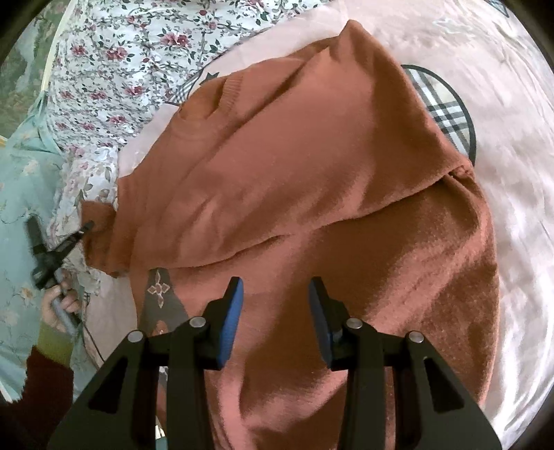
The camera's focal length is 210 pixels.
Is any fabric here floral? Yes, there is fabric with a floral print.
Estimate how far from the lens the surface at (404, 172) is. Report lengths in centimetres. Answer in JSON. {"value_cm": 13.1}
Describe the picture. A reddish-brown garment lies spread over patterned bedding, with black gripper fingers in the foreground and another gripper holding its sleeve at the left.
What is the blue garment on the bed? It's reddish-brown, and looks like a sweater.
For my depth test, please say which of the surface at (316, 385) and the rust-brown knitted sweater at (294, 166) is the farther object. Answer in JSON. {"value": "rust-brown knitted sweater at (294, 166)"}
